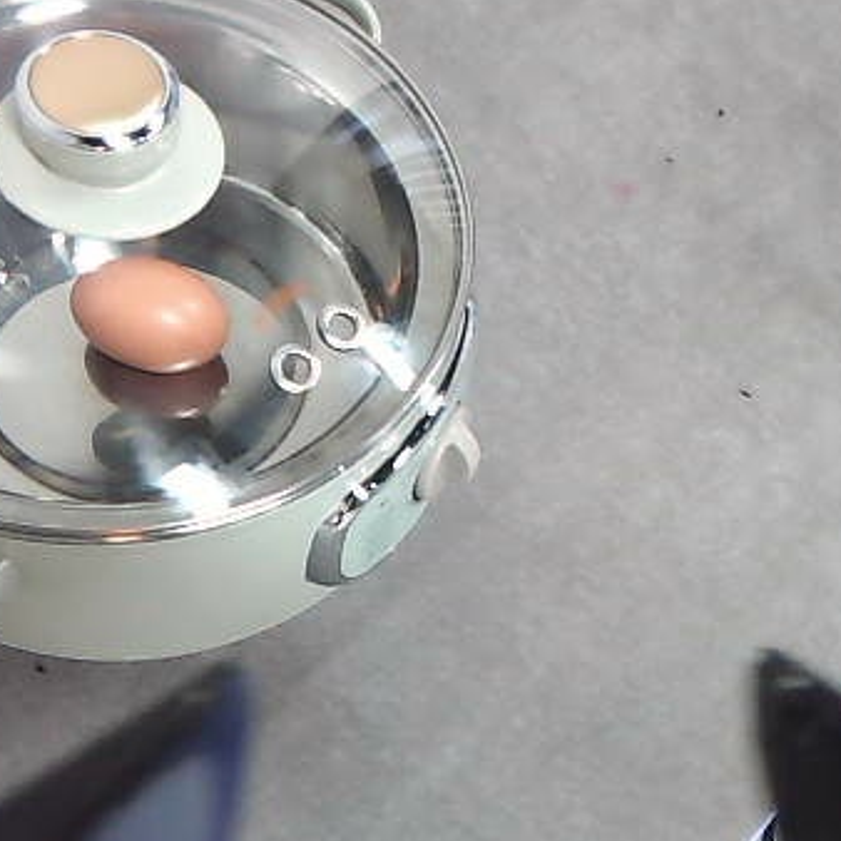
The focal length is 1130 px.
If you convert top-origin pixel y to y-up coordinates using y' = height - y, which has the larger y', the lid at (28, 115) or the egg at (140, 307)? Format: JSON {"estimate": "the lid"}
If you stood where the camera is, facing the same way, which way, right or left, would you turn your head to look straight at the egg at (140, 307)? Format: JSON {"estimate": "left"}
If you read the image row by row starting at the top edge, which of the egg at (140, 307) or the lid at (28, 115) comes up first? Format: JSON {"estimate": "the lid"}
